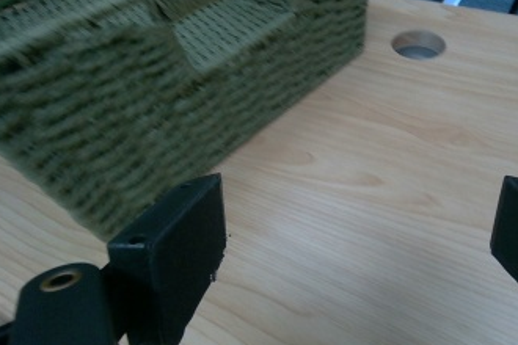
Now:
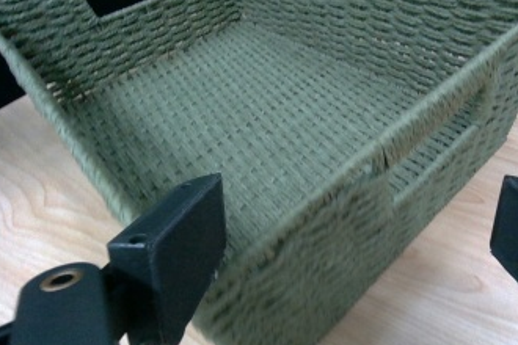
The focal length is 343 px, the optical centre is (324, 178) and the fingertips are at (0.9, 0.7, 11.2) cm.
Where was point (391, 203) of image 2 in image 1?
[192, 63]
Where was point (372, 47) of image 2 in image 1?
out of view
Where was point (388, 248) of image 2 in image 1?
[220, 123]
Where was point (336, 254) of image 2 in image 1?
[134, 100]
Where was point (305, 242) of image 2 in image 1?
[74, 65]
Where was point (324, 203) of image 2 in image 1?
[84, 29]
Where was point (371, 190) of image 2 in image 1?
[150, 36]
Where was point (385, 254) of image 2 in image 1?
[218, 130]
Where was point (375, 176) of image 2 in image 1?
[153, 22]
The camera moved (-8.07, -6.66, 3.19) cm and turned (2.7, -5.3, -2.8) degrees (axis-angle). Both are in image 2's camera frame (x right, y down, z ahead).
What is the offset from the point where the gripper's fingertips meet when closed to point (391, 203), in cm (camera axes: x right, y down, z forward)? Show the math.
Same point in image 1: (192, 63)
Lens distortion: small
With the camera's turn undone = (192, 63) rotated by (-2.7, 5.3, 2.8) degrees = (234, 79)
Disparity in x = 234 - 391 = -157 px
Pixels from centre = 234 - 324 = -90 px
Depth = (focal length * move right - pixels from centre * move ahead) / disparity = (343 * (-8.07) - (-90) * 3.19) / (-157) = (-2768.01 - (-287.1)) / (-157) = -2480.91 / (-157) = 15.8 cm
Right of the camera = (x - centre x) * depth / focal length = (391 - 324) * 15.8 / 343 = 3.1 cm
Down from the camera = (y - centre y) * depth / focal length = (203 - 178) * 15.8 / 343 = 1.2 cm
Offset = (right, down, depth) - fingertips = (3.1, 1.2, 15.8) - (0.9, 0.7, 11.2) = (2.2, 0.5, 4.6) cm
Between the fingers? no
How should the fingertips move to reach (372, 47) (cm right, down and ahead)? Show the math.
Same point in image 1: out of view, so can't triangulate
Depth by eye: about 31.6 cm
Right of the camera = (x - centre x) * depth / focal length = (372 - 324) * 31.6 / 343 = 4.4 cm
Down from the camera = (y - centre y) * depth / focal length = (47 - 178) * 31.6 / 343 = -12.1 cm
Offset = (right, down, depth) - fingertips = (4.4, -12.1, 31.6) - (0.9, 0.7, 11.2) = (3.5, -12.8, 20.4) cm
Between the fingers? no
